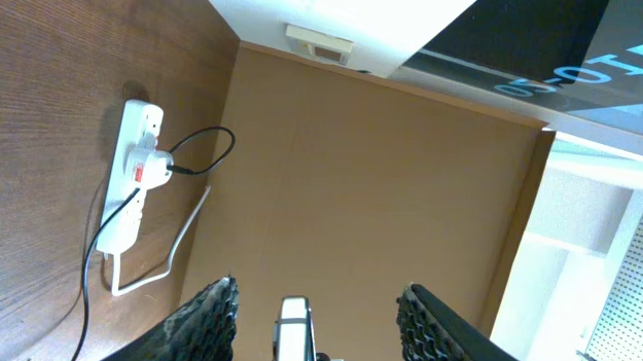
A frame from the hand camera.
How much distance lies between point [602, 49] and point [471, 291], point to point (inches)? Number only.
23.8
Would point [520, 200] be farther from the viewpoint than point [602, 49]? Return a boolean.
true
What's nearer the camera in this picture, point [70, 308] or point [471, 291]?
point [70, 308]
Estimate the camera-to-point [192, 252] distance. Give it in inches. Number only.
34.7
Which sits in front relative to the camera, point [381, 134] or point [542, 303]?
point [381, 134]
